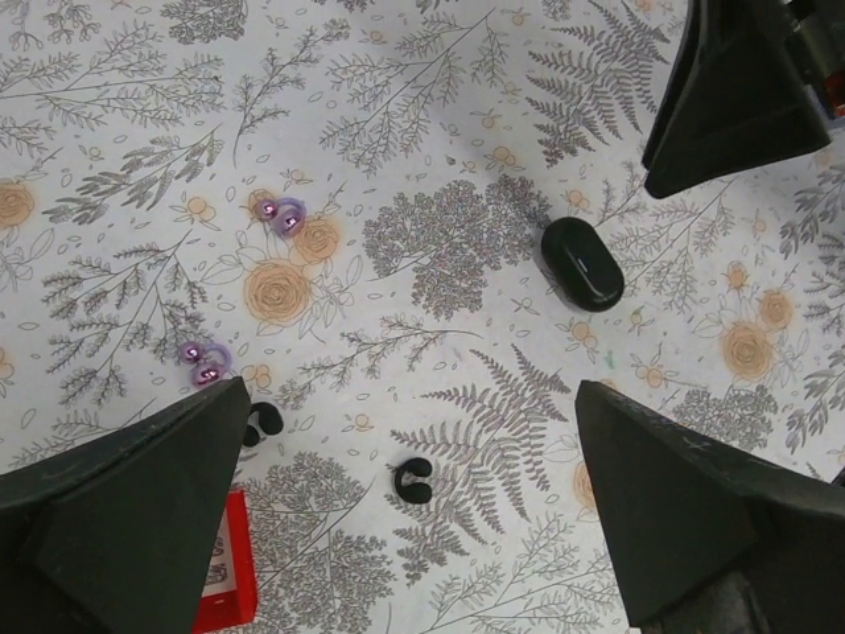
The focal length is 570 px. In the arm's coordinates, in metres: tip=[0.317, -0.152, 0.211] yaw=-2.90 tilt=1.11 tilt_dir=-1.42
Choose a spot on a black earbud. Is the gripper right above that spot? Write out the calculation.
Black earbud: pixel (415, 492)
Spot straight below the gripper: (350, 426)
Offset right in the picture ≈ 0.038 m
Offset up in the picture ≈ -0.037 m
Picture right, in the arm's axes = (cos(yaw), sin(yaw)) = (cos(-2.90), sin(-2.90)) = (-0.971, -0.239)
Picture up, in the arm's axes = (-sin(yaw), cos(yaw)) = (0.239, -0.971)
Move = offset right × picture right + offset up × picture up = 0.038 × (-0.971, -0.239) + (-0.037) × (0.239, -0.971) = (-0.046, 0.027) m
New position = tip + move = (0.317, -0.152) + (-0.046, 0.027) = (0.271, -0.125) m
Distance to move = √((-0.046)² + 0.027²) = 0.053 m
Lined up (within 0.02 m)? 0.053 ≥ 0.02, so no
